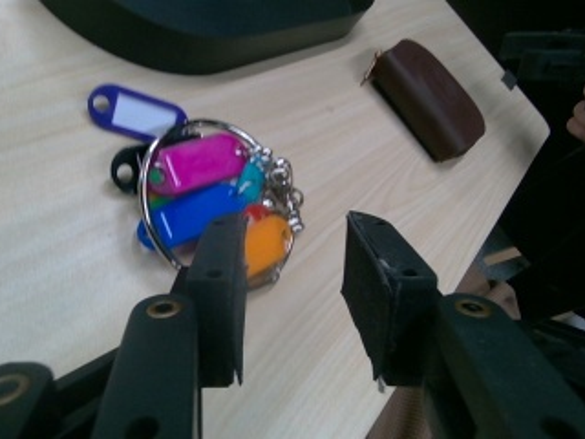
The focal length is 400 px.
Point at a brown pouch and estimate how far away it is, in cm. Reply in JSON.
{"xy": [426, 96], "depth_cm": 30.8}
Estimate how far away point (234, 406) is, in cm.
16.0
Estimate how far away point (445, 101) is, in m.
0.319
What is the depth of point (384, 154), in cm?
29.4
